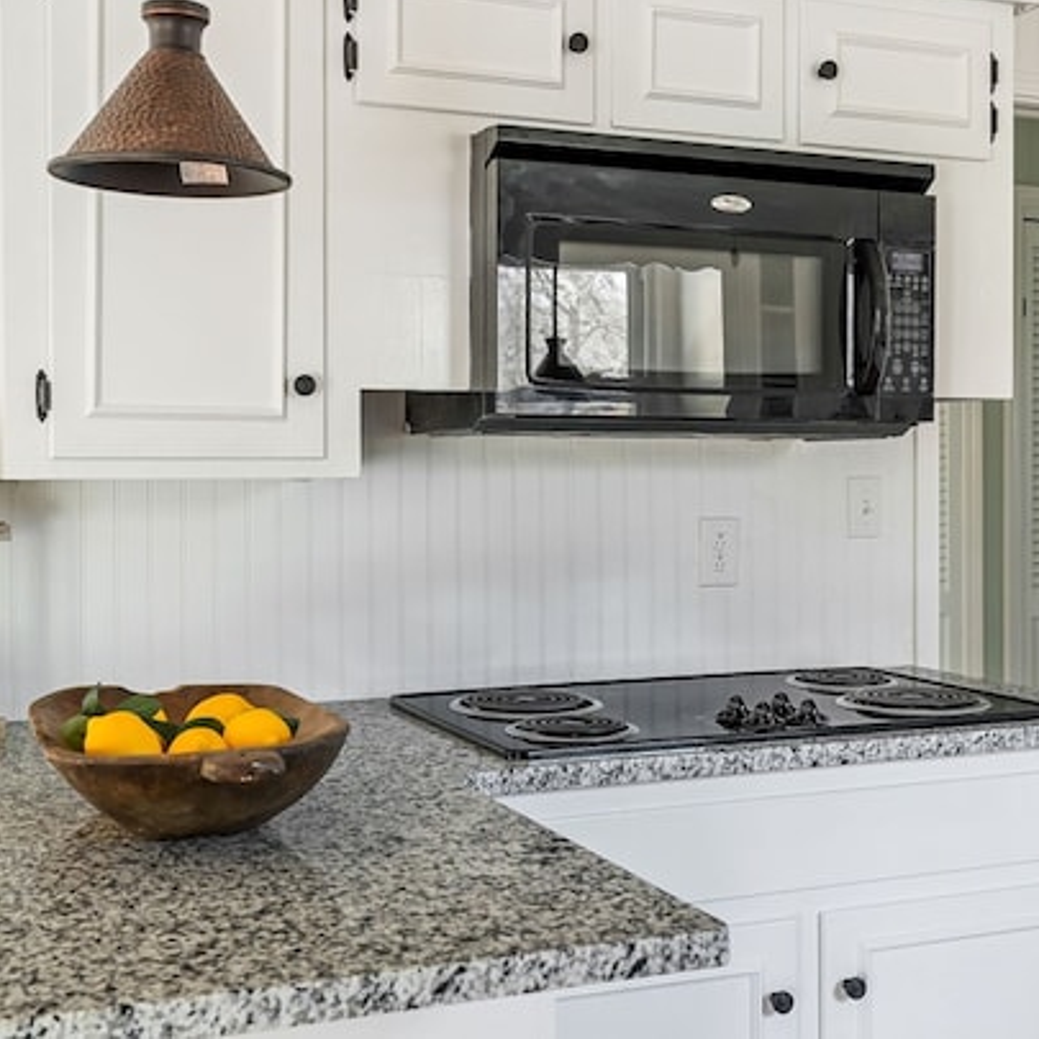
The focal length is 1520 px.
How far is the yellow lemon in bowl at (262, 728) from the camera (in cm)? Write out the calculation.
Endpoints: (221, 733), (293, 730)
Actual span ≈ 7.4 cm
Span in pixels = √((293 - 221)² + (733 - 730)²) = 72 px
Distance from the camera = focal length · actual span / span in pixels = 1520 · 7.4 / 72 = 156.2 cm
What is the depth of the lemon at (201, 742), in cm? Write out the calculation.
Endpoints: (167, 750), (226, 743)
Actual span ≈ 6.0 cm
Span in pixels = √((226 - 167)² + (750 - 743)²) = 59 px
Distance from the camera = focal length · actual span / span in pixels = 1520 · 6.0 / 59 = 154.6 cm
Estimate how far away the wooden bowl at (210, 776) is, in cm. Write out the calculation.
Endpoints: (33, 736), (349, 736)
Actual span ≈ 30.8 cm
Span in pixels = 349 - 33 = 316 px
Distance from the camera = focal length · actual span / span in pixels = 1520 · 30.8 / 316 = 148.2 cm
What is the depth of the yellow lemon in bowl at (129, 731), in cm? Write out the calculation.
Endpoints: (83, 745), (164, 742)
Actual span ≈ 8.1 cm
Span in pixels = √((164 - 83)² + (745 - 742)²) = 81 px
Distance from the camera = focal length · actual span / span in pixels = 1520 · 8.1 / 81 = 152.0 cm
